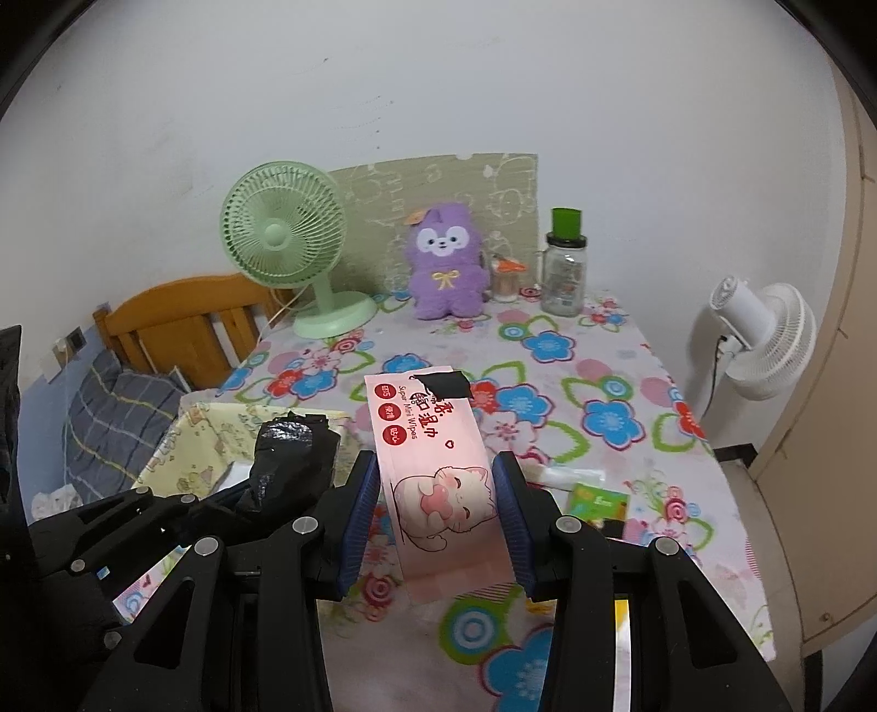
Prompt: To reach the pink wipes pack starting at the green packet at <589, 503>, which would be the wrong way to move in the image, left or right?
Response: Right

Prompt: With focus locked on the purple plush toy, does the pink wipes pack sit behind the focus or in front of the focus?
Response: In front of the focus

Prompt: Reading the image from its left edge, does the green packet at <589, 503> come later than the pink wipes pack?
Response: Yes

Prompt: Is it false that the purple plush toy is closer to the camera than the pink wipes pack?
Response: Yes

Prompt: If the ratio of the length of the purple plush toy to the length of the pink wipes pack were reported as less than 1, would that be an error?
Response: Yes

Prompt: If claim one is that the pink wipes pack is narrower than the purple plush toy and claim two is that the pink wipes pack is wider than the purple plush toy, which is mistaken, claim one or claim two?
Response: Claim two

